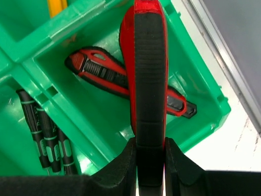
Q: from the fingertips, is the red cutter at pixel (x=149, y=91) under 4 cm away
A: no
